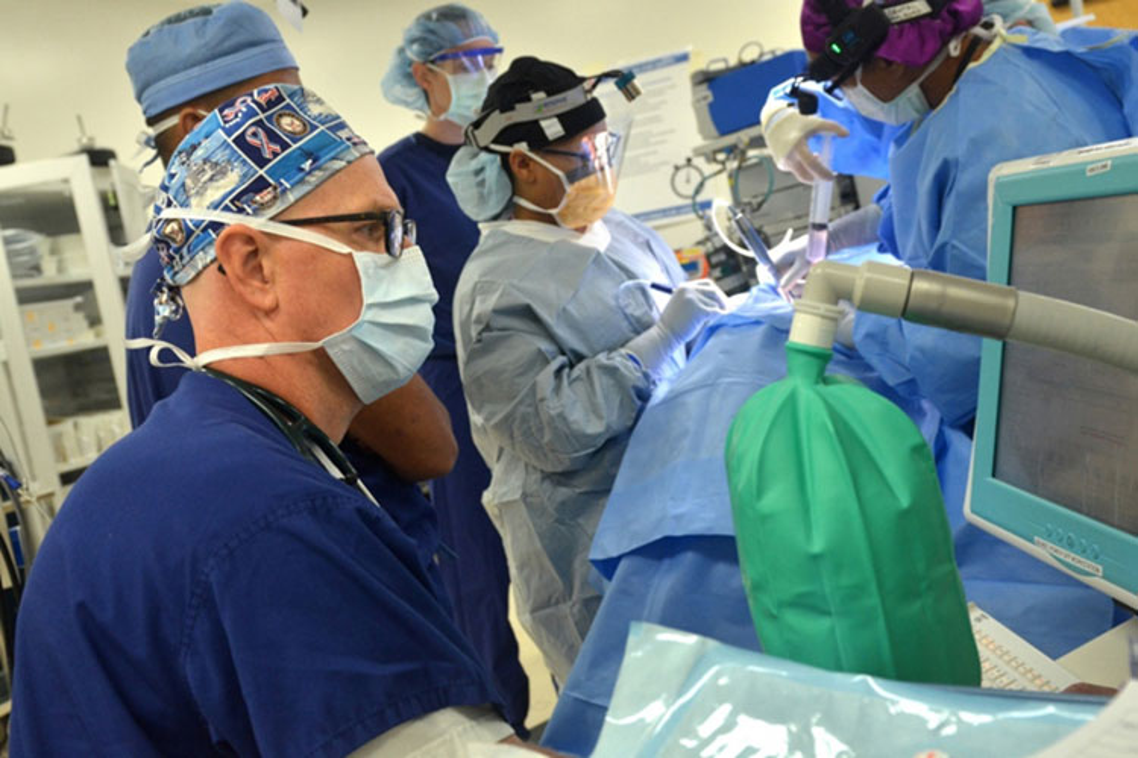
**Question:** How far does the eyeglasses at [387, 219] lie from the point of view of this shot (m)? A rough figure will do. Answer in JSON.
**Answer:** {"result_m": 1.20}

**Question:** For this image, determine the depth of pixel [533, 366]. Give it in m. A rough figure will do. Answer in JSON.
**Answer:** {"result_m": 1.60}

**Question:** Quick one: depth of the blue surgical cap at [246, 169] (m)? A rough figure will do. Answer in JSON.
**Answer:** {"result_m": 1.13}

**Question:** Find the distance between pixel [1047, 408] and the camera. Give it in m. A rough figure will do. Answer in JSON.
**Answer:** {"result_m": 1.02}

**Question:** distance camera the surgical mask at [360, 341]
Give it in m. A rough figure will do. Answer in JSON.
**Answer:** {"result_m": 1.18}

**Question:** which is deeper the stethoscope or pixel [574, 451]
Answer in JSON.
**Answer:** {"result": "pixel [574, 451]"}

